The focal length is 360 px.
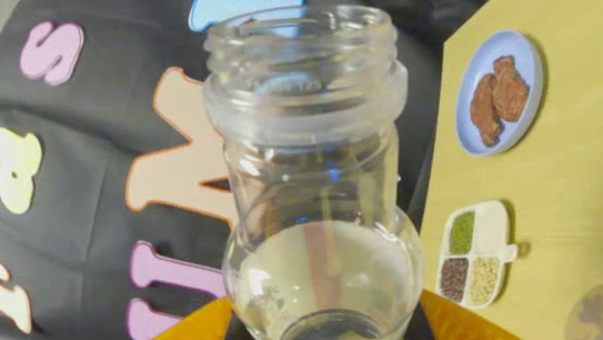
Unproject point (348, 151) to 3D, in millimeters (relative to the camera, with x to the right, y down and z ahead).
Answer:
(10, -4, 78)

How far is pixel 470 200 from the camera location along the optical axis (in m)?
0.520

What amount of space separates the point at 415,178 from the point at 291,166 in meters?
0.761

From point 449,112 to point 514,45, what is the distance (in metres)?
0.222

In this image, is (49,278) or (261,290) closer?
(261,290)

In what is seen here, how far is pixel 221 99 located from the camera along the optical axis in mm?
76

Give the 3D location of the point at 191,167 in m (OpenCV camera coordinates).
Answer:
(-0.234, -0.005, 0.750)

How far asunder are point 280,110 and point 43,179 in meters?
0.889

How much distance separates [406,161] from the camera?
0.795 meters

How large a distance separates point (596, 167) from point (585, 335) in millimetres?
204

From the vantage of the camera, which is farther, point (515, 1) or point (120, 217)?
point (120, 217)

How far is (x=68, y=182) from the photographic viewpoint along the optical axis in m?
0.718

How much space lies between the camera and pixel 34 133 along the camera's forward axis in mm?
716

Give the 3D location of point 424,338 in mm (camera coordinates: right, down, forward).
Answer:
(38, 63, 101)

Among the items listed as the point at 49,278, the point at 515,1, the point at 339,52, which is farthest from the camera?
the point at 49,278

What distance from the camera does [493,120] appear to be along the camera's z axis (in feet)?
1.618

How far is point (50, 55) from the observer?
2.398ft

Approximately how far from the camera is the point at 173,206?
0.741m

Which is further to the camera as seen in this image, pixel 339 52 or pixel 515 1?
pixel 515 1

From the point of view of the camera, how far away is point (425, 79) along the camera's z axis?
31.28 inches

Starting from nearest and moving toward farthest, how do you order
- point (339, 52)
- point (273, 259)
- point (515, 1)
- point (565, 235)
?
1. point (339, 52)
2. point (273, 259)
3. point (565, 235)
4. point (515, 1)

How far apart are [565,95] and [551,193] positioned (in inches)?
5.69

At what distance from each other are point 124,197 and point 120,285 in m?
0.229
